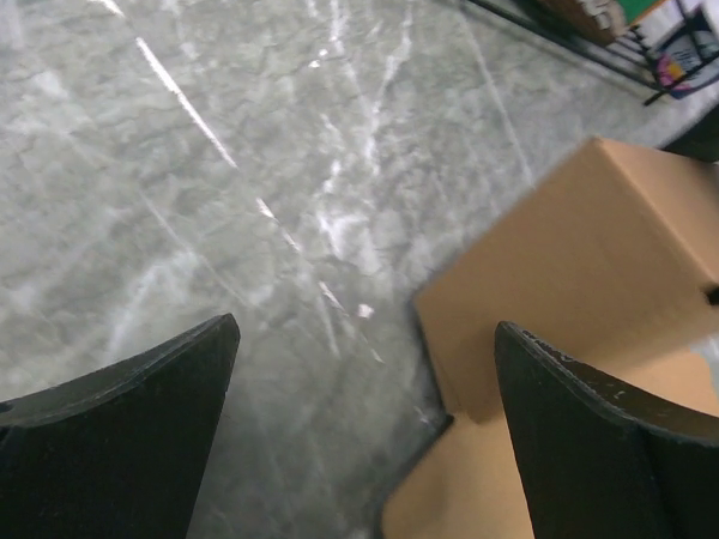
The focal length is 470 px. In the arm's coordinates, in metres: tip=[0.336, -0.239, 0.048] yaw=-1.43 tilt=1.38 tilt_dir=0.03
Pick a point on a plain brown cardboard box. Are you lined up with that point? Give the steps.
Plain brown cardboard box: at (605, 260)
Where the gripper would land, going straight down: (323, 356)
Error right in the picture ~ 0.041 m
Error up in the picture ~ 0.008 m
Picture right, in the arm's axes = (cos(yaw), sin(yaw)) = (cos(-1.43), sin(-1.43)) = (0.140, -0.990)
Picture up, in the arm's axes = (-sin(yaw), cos(yaw)) = (0.990, 0.140)
Move = error right * picture right + error up * picture up = 0.041 * (0.140, -0.990) + 0.008 * (0.990, 0.140) = (0.014, -0.039) m
New position = tip + move = (0.336, -0.239) + (0.014, -0.039) = (0.350, -0.278) m
Length of the move = sqrt(0.014**2 + (-0.039)**2) = 0.041 m
Lined up (within 0.02 m)? 0.041 >= 0.02, so no
